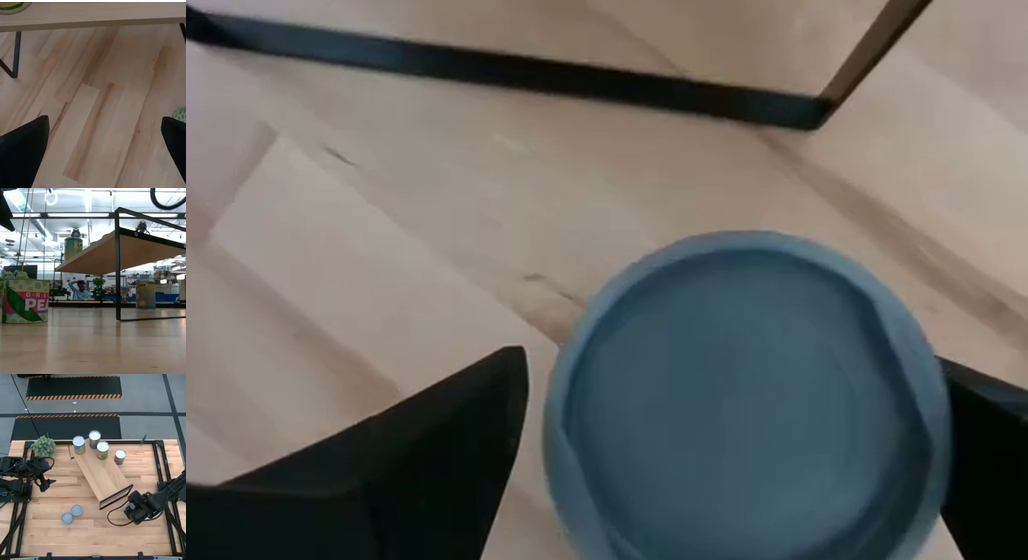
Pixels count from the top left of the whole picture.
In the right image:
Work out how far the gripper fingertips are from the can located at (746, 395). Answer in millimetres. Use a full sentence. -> The gap between the jaw tips and the can located at (746, 395) is about 18 millimetres.
